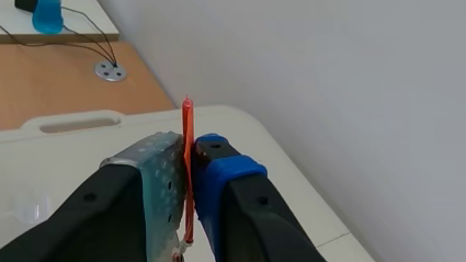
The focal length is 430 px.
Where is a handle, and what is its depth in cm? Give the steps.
Pixel: (71, 122)
Endpoints: (22, 128), (123, 116)
Size in pixels = sqrt((123 - 22)^2 + (128 - 116)^2) = 102 px
Real size ≈ 13.1 cm
Distance = focal length * real size / size in pixels = 430 * 13.1 / 102 = 55.2 cm
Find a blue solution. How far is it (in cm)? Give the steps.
Pixel: (46, 20)
Endpoints: (34, 12), (61, 15)
Size in pixels = sqrt((61 - 34)^2 + (15 - 12)^2) = 27 px
Real size ≈ 6.0 cm
Distance = focal length * real size / size in pixels = 430 * 6.0 / 27 = 95.6 cm
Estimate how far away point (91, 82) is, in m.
0.962
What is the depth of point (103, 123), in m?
0.592
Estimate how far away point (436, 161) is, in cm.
56.6
